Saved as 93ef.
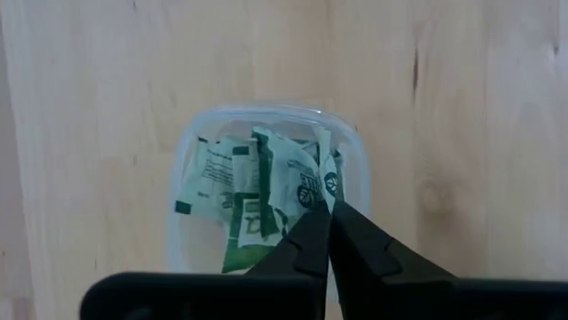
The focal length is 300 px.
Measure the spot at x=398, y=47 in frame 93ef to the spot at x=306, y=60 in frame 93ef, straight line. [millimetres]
55 mm
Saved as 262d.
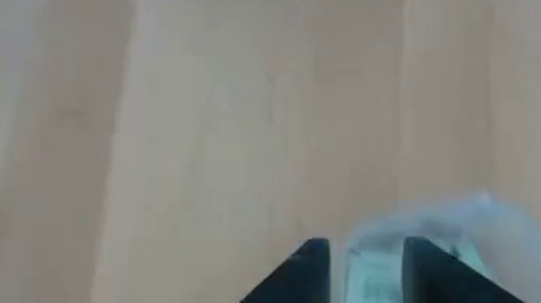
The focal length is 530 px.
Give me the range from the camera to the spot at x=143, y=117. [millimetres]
265 mm
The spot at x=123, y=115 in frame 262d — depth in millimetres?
266 mm
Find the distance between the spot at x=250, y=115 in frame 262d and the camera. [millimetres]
263 mm
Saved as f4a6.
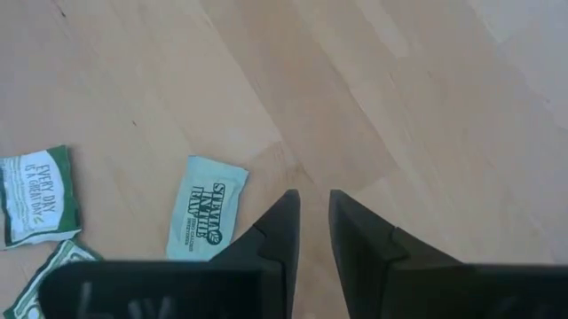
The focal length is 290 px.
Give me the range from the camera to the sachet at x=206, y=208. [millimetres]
159 mm
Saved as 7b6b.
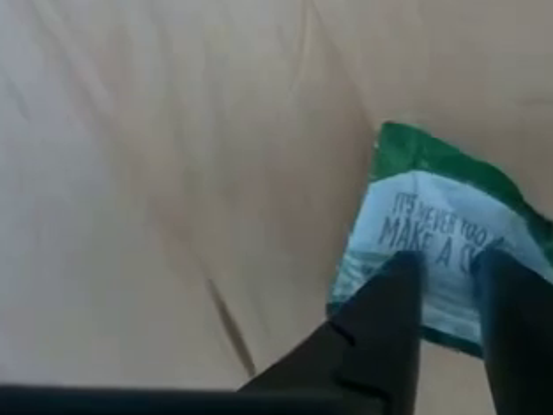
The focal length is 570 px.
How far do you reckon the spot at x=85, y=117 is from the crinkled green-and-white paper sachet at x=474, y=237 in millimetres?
69 mm
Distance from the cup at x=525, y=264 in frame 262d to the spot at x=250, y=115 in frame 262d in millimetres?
149 mm
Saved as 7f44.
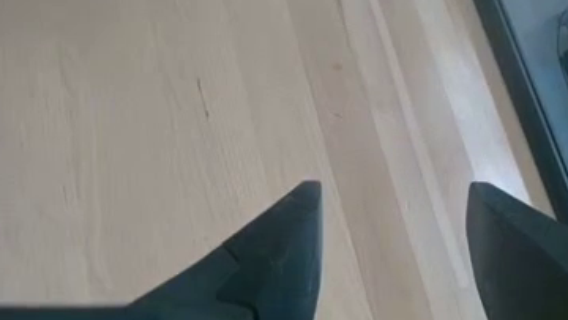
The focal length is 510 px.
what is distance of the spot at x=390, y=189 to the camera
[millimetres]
330 mm
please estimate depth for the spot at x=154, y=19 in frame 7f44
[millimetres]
273 mm
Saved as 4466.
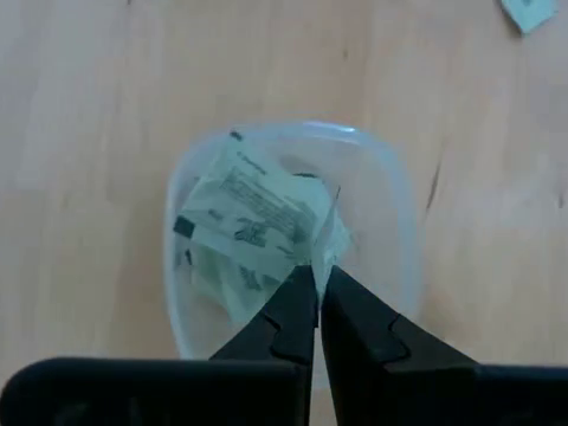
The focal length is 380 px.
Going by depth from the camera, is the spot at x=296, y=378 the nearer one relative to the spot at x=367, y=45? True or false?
true
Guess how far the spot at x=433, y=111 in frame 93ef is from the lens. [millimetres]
178 mm
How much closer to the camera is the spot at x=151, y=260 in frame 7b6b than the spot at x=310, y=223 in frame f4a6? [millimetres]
49 mm
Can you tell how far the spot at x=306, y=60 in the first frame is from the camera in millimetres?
175 mm
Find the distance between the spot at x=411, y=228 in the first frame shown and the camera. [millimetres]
180 mm
